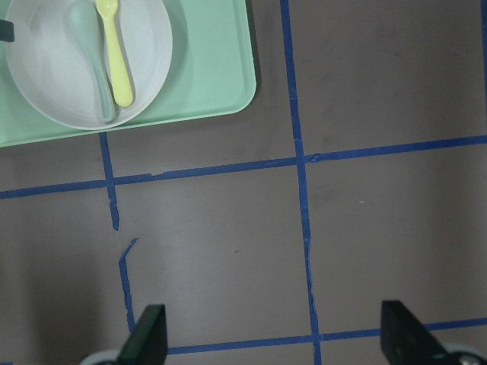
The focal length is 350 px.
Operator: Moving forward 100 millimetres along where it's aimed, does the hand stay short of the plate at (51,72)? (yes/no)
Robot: yes
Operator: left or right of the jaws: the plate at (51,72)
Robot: For the plate at (51,72), it's left.
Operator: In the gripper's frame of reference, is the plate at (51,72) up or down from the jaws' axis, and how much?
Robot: You'd move 166 millimetres up.
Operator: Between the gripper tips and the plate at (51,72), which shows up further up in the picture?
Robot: In the picture, the plate at (51,72) appears further up.
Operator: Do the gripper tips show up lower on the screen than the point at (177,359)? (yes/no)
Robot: No.
